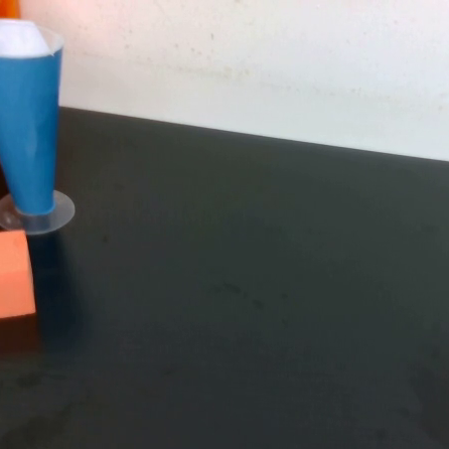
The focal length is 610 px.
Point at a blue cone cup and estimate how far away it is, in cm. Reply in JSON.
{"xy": [25, 75], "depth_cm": 35.9}
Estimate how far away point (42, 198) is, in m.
0.439
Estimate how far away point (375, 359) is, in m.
0.402
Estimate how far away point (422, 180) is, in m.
0.581
